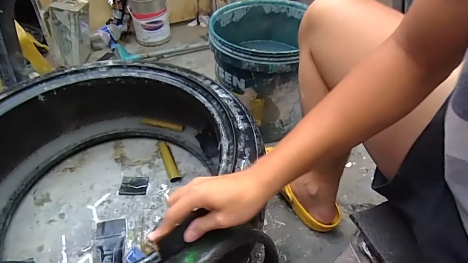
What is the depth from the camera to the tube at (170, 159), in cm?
83.9
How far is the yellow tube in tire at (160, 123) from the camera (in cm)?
90.7
